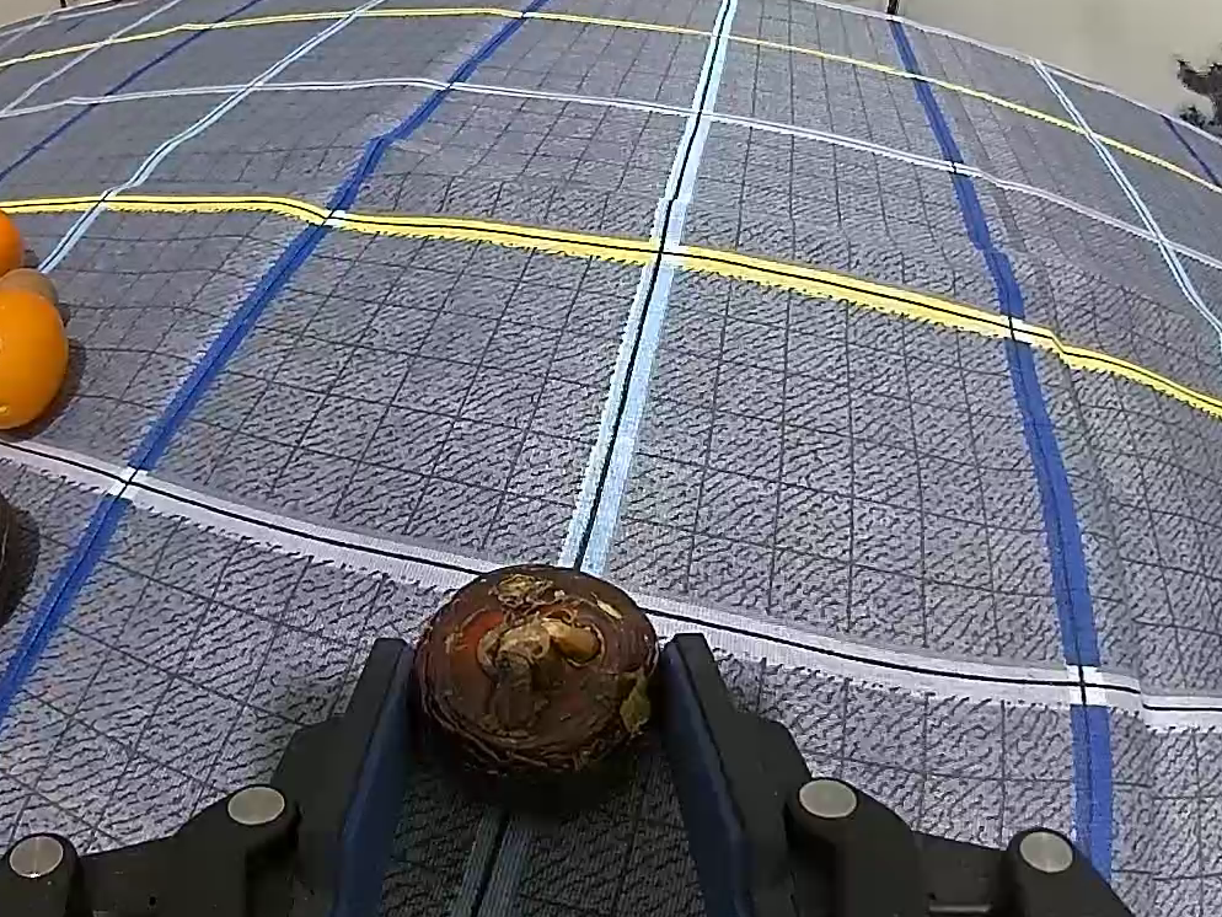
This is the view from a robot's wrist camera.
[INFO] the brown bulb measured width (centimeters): 4
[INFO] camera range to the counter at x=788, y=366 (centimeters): 17
